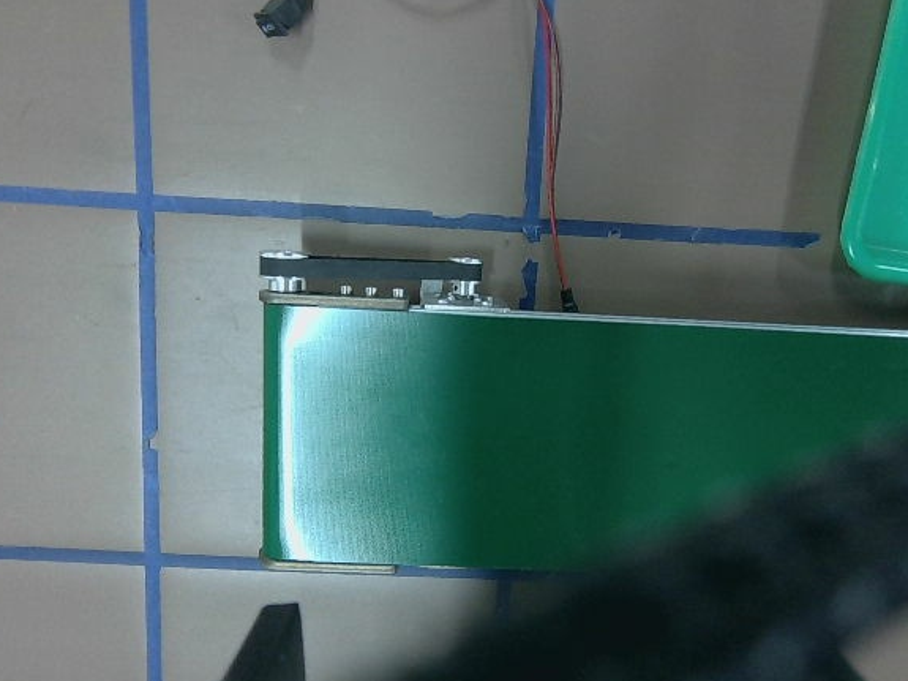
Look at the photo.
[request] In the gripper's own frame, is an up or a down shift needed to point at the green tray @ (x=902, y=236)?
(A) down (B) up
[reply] B
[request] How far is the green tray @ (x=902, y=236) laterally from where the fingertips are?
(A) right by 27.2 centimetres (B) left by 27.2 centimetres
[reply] A
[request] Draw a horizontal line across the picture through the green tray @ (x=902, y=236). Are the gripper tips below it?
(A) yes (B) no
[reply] A
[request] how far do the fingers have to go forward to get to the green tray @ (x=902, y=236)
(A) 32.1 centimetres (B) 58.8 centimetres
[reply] A
